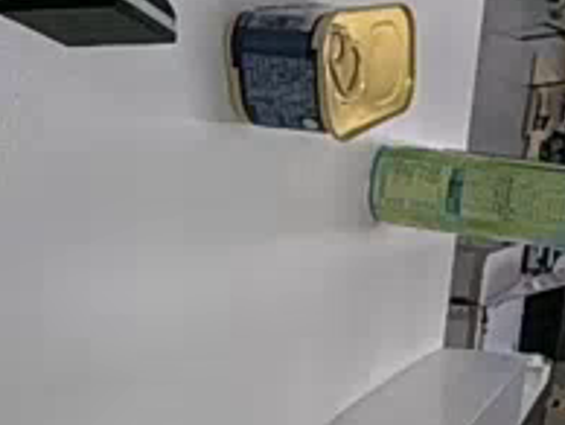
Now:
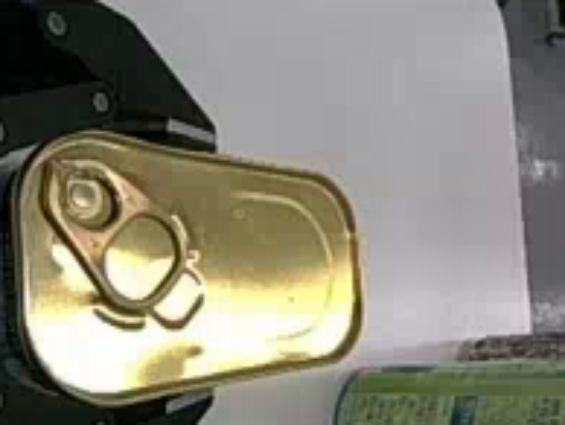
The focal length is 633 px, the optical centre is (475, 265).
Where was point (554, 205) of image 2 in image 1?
hidden
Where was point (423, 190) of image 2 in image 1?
[429, 36]
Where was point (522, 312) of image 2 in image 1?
[462, 139]
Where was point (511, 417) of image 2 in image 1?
[485, 181]
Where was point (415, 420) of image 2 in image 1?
[426, 177]
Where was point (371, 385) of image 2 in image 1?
[398, 154]
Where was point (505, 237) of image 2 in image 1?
[464, 83]
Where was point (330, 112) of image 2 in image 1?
out of view
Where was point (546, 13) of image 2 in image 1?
out of view
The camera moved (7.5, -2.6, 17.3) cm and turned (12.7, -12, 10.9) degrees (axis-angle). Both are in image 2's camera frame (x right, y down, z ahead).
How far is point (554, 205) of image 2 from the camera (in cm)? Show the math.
In image 1: hidden, so can't triangulate
Depth by eye ≈ 312.5 cm
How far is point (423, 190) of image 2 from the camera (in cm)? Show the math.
In image 1: (429, 36)
Lens distortion: small
With the camera's turn undone = (429, 36) rotated by (-12.7, 12, -10.9) degrees = (533, 184)
Shift in x = 533 - 423 = 110 px
Pixels from centre = 533 - 475 = 58 px
Depth = (focal length * move right - pixels from centre * move ahead) / shift = (633 * 7.5 - 58 * 17.3) / 110 = (4747.5 - 1003.4) / 110 = 3744.1 / 110 = 34.0 cm
